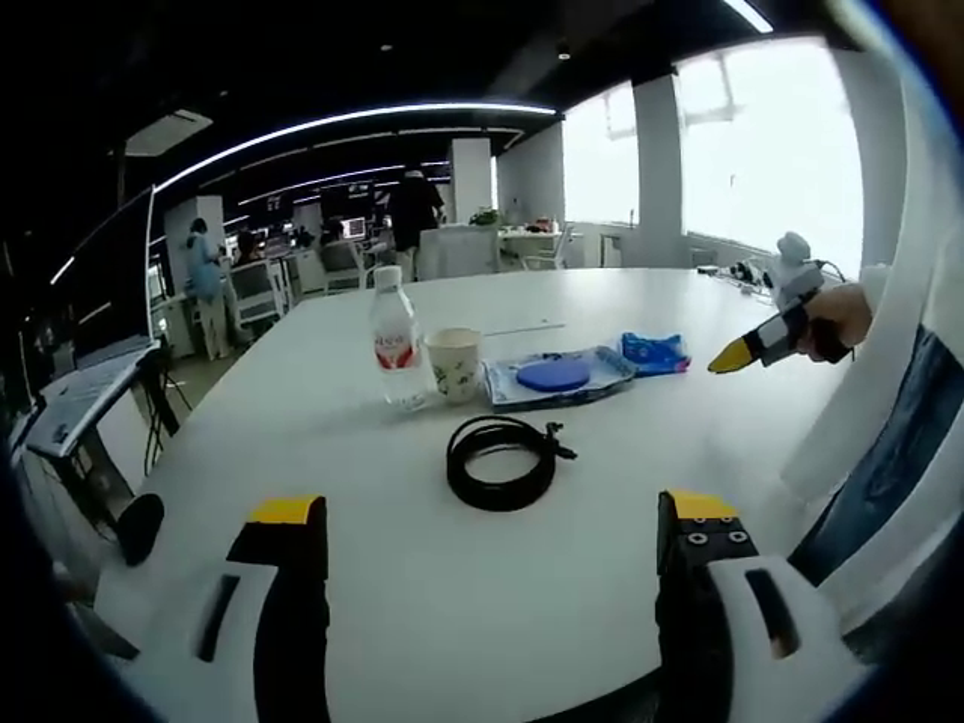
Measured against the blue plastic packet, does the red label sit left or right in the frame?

left

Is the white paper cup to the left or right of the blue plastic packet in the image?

left

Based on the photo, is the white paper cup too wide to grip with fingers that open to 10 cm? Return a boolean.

false

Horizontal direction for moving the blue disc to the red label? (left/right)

left

